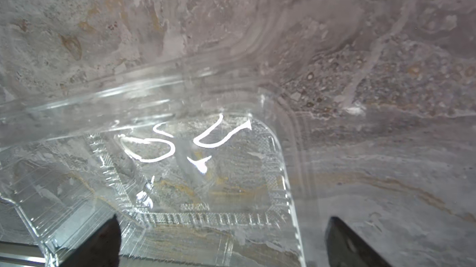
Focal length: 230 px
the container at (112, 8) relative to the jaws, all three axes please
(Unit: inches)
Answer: left 2.5 inches; up 2.9 inches; forward 3.2 inches
